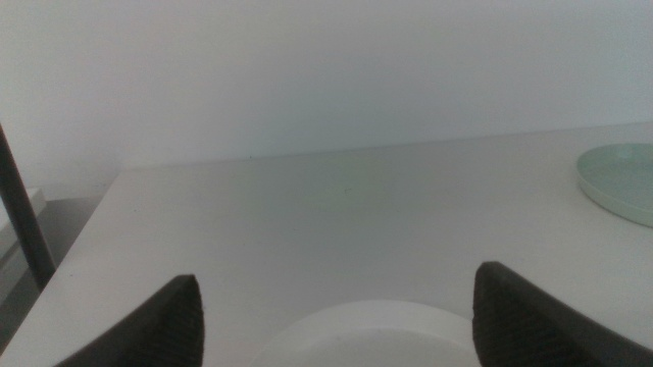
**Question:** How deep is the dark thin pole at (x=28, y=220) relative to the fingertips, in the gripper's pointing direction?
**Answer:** approx. 275 mm

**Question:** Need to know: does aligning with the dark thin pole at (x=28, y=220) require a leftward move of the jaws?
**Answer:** yep

